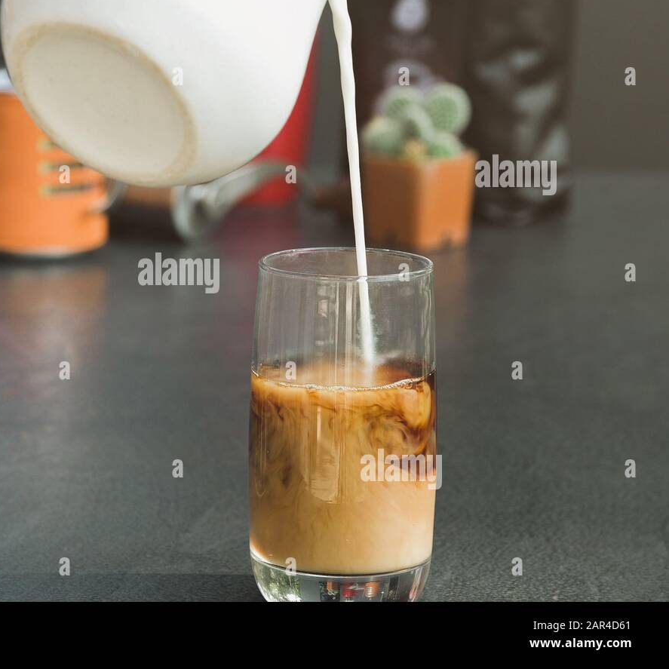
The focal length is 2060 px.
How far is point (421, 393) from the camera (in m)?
0.65
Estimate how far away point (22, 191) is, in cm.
121.5
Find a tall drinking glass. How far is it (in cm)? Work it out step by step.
Location: (344, 425)
Endpoints: (341, 599), (346, 248)
Apparent size = sqrt((346 - 341)^2 + (599 - 248)^2) = 351 px
Physical size ≈ 11.0 cm
Depth = focal length * physical size / apparent size = 2060 * 11.0 / 351 = 64.6 cm
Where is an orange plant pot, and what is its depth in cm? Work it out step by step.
Location: (419, 201)
Endpoints: (365, 205), (474, 195)
Apparent size = sqrt((474 - 365)^2 + (205 - 195)^2) = 109 px
Physical size ≈ 7.0 cm
Depth = focal length * physical size / apparent size = 2060 * 7.0 / 109 = 132.3 cm
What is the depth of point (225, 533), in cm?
74.2
